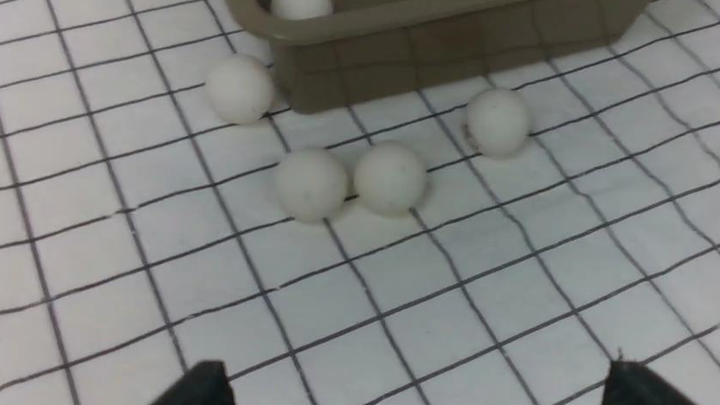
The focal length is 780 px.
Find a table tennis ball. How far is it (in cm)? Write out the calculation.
Pixel: (388, 174)
Edge pixels: (364, 205), (415, 154)
Size in the image = √((415 - 364)² + (205 - 154)²) = 72 px
Actual size ≈ 3.9 cm
Distance from the camera = focal length × actual size / size in the image = 780 × 3.9 / 72 = 42.2 cm
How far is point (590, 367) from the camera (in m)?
0.39
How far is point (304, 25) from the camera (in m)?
0.39
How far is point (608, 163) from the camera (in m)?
0.48
